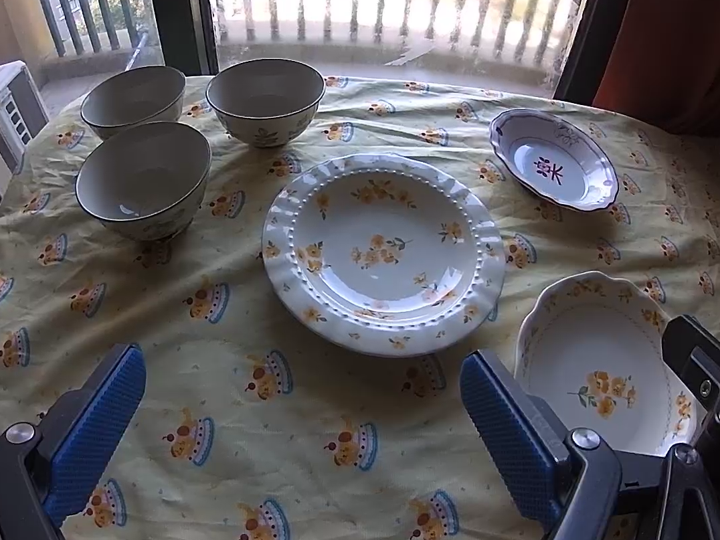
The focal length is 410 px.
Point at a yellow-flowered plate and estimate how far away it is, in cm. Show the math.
Pixel: (383, 253)
Edge pixels: (265, 222), (501, 287)
Size in the image = √((501 − 265)² + (287 − 222)²) = 245 px
Physical size ≈ 20.3 cm
Depth = focal length × physical size ÷ size in the image = 410 × 20.3 ÷ 245 = 34.0 cm
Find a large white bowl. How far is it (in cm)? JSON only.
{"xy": [142, 181], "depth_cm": 37.1}
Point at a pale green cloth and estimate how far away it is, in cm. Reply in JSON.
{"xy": [227, 340], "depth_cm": 31.3}
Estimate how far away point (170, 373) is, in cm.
29.4
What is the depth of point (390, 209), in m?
0.385
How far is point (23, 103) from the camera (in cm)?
129.7
